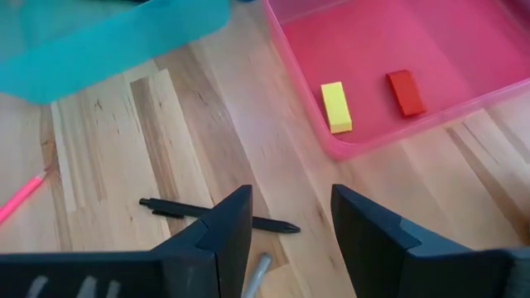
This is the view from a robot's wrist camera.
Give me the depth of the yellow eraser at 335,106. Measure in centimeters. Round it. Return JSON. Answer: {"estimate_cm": 25}
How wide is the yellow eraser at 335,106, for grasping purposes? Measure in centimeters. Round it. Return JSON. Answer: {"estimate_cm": 2}
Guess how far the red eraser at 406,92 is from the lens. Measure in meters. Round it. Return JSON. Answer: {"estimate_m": 0.25}
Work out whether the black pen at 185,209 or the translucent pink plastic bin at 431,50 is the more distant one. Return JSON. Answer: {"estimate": "translucent pink plastic bin"}
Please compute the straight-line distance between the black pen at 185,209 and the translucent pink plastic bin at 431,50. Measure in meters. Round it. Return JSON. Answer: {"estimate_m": 0.29}
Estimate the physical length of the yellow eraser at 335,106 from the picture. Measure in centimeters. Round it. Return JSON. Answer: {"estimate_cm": 5}
